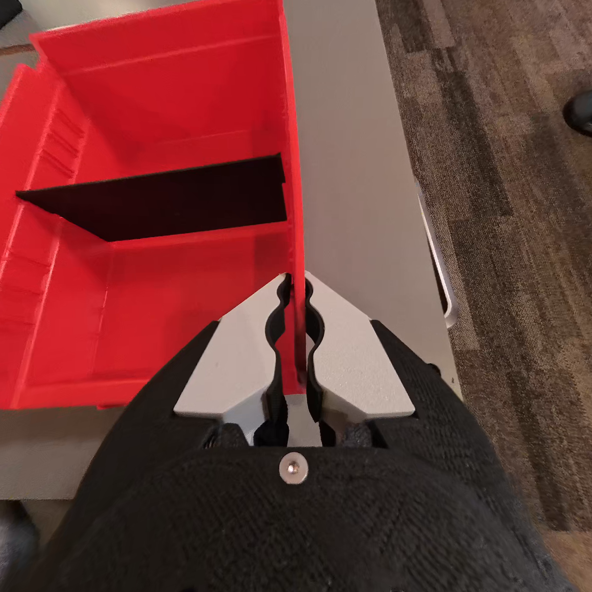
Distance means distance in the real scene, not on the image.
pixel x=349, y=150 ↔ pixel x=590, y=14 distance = 2106 mm
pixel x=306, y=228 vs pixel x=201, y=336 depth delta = 153 mm
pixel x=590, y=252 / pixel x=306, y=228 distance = 1246 mm
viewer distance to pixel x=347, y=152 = 263 mm
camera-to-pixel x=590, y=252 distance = 899 mm
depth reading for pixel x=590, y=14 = 1230 mm
